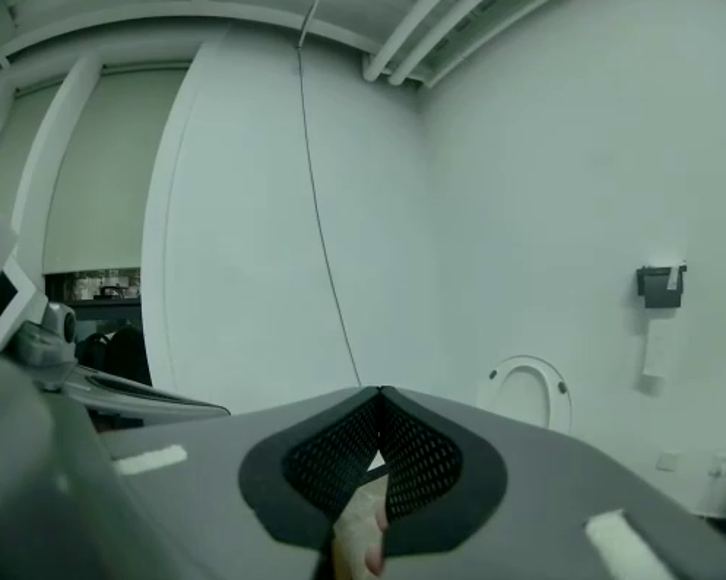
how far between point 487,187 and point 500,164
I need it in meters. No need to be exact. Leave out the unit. 0.13
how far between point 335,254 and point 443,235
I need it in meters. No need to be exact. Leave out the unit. 0.68
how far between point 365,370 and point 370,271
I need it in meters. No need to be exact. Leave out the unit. 0.49
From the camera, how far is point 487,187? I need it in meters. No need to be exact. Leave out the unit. 0.96
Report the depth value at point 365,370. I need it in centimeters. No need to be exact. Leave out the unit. 106
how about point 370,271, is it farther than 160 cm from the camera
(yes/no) No
